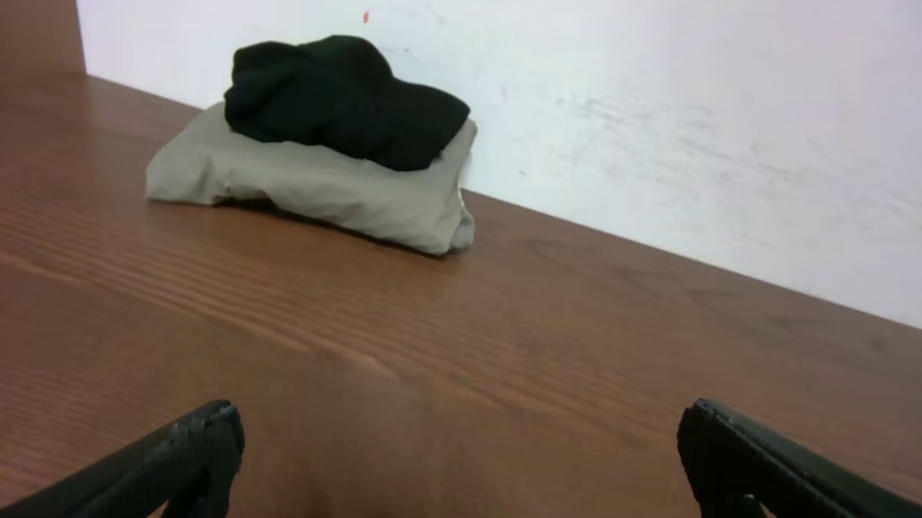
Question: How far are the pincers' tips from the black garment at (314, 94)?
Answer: 409 mm

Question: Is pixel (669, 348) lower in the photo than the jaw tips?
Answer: no

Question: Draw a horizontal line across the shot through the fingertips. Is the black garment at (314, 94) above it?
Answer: yes

